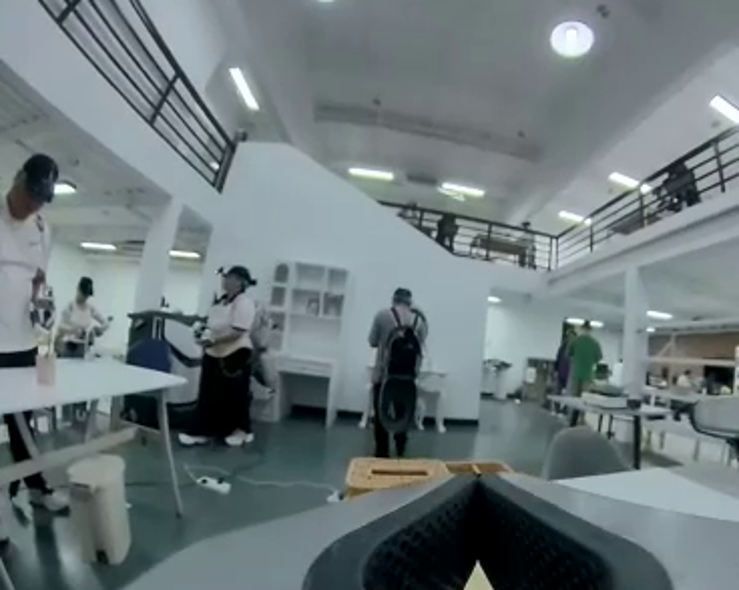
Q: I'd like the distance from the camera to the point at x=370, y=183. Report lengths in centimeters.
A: Maybe 900.7 centimeters.
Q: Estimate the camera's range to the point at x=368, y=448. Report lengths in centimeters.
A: 280.7 centimeters or so.
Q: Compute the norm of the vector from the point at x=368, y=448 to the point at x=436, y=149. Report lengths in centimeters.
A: I get 704.6 centimeters.
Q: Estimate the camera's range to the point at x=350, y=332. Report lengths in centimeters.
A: The camera is 396.6 centimeters from the point at x=350, y=332.
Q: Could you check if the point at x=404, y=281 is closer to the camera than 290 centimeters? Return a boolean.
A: False
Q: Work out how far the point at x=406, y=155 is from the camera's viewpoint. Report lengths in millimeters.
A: The depth is 7841 millimeters.
